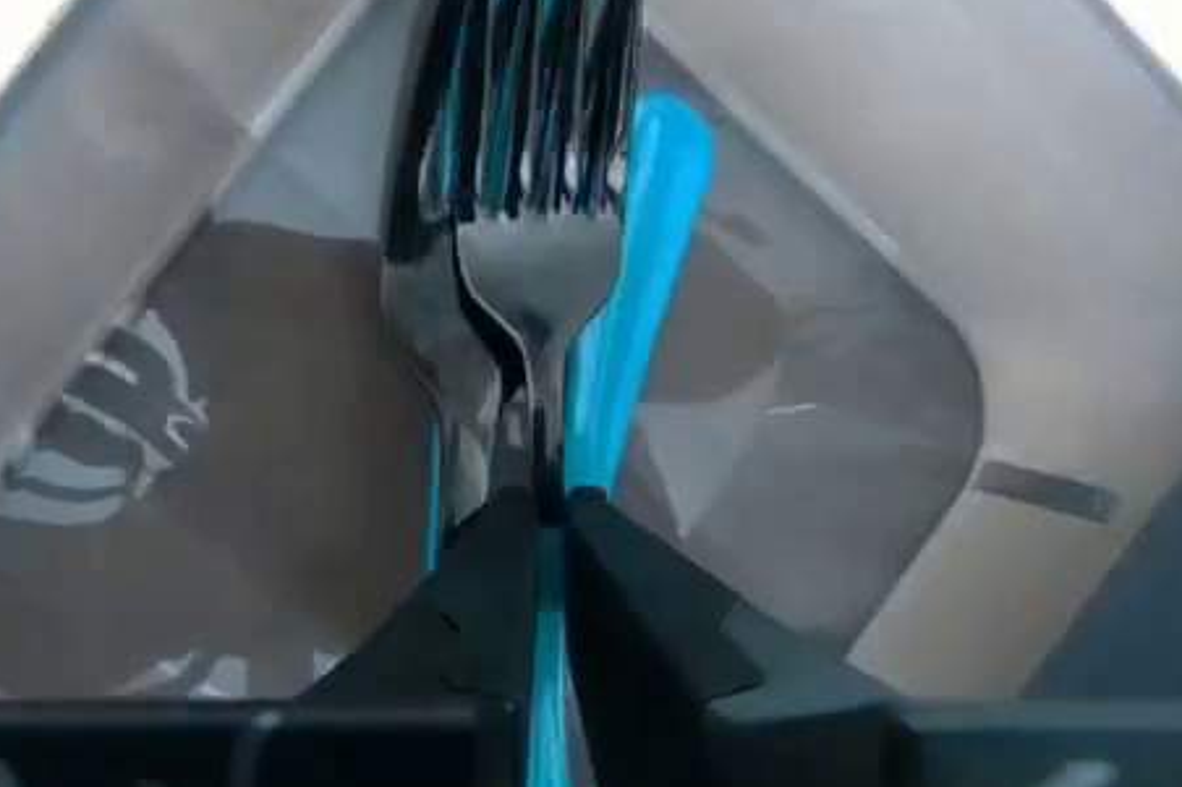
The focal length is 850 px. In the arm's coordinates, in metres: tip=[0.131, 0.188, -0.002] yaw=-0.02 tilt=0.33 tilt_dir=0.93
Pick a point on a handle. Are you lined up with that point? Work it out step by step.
Handle: at (540, 482)
Spot straight below the gripper: (524, 492)
Offset right in the picture ≈ -0.003 m
Offset up in the picture ≈ 0.005 m
Picture right, in the arm's axes = (cos(yaw), sin(yaw)) = (cos(-0.02), sin(-0.02)) = (1.000, -0.020)
Picture up, in the arm's axes = (-sin(yaw), cos(yaw)) = (0.020, 1.000)
Move = offset right · picture right + offset up · picture up = -0.003 · (1.000, -0.020) + 0.005 · (0.020, 1.000) = (-0.003, 0.005) m
Target = tip + move = (0.131, 0.188) + (-0.003, 0.005) = (0.128, 0.193) m
Distance to move = √((-0.003)² + 0.005²) = 0.006 m
Lined up (within 0.02 m)? 0.006 < 0.02, so yes
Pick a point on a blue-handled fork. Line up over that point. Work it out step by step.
Blue-handled fork: at (547, 215)
Spot straight below the gripper: (524, 492)
Offset right in the picture ≈ -0.002 m
Offset up in the picture ≈ 0.038 m
Picture right, in the arm's axes = (cos(yaw), sin(yaw)) = (cos(-0.02), sin(-0.02)) = (1.000, -0.020)
Picture up, in the arm's axes = (-sin(yaw), cos(yaw)) = (0.020, 1.000)
Move = offset right · picture right + offset up · picture up = -0.002 · (1.000, -0.020) + 0.038 · (0.020, 1.000) = (-0.001, 0.038) m
Target = tip + move = (0.131, 0.188) + (-0.001, 0.038) = (0.130, 0.226) m
Distance to move = √((-0.001)² + 0.038²) = 0.038 m
Lined up to begin with (within 0.02 m)? 0.038 ≥ 0.02, so no
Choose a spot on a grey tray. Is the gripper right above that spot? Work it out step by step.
Grey tray: at (171, 244)
Spot straight below the gripper: (524, 492)
Offset right in the picture ≈ -0.049 m
Offset up in the picture ≈ 0.035 m
Picture right, in the arm's axes = (cos(yaw), sin(yaw)) = (cos(-0.02), sin(-0.02)) = (1.000, -0.020)
Picture up, in the arm's axes = (-sin(yaw), cos(yaw)) = (0.020, 1.000)
Move = offset right · picture right + offset up · picture up = -0.049 · (1.000, -0.020) + 0.035 · (0.020, 1.000) = (-0.048, 0.036) m
Target = tip + move = (0.131, 0.188) + (-0.048, 0.036) = (0.083, 0.224) m
Distance to move = √((-0.048)² + 0.036²) = 0.060 m
Lined up (within 0.02 m)? 0.060 ≥ 0.02, so no
